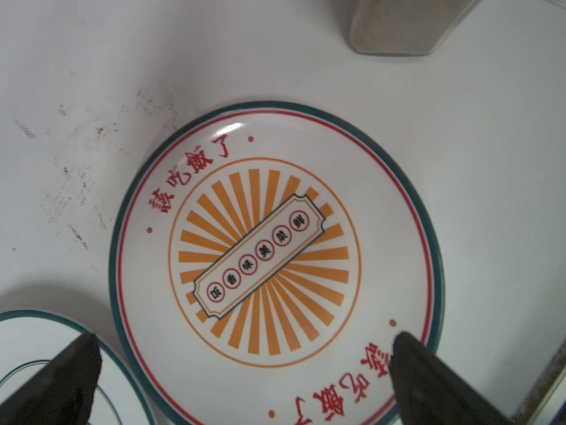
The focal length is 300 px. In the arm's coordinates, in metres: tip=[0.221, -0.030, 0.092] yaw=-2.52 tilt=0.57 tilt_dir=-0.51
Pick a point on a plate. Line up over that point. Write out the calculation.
Plate: at (275, 263)
Where the gripper would land: (277, 277)
Error right in the picture ~ -0.002 m
Error up in the picture ~ 0.008 m
Picture right, in the arm's axes = (cos(yaw), sin(yaw)) = (cos(-2.52), sin(-2.52)) = (-0.813, -0.582)
Picture up, in the arm's axes = (-sin(yaw), cos(yaw)) = (0.582, -0.813)
Move = error right * picture right + error up * picture up = -0.002 * (-0.813, -0.582) + 0.008 * (0.582, -0.813) = (0.006, -0.005) m
Goal = tip + move = (0.221, -0.030) + (0.006, -0.005) = (0.227, -0.035) m
Length of the move = sqrt(0.006**2 + (-0.005)**2) = 0.008 m
Lined up to begin with (within 0.02 m)? 0.008 < 0.02, so yes
